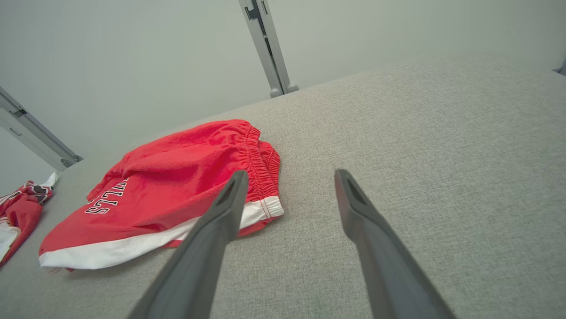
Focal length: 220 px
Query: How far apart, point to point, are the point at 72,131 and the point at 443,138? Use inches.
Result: 50.8 inches
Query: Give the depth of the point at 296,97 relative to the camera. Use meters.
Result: 0.430 meters
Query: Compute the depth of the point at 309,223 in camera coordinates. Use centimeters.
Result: 21.5 centimeters
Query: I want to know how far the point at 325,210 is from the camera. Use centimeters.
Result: 22.0 centimeters
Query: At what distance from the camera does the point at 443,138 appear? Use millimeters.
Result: 240 millimeters
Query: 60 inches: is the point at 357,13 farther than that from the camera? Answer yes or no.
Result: no
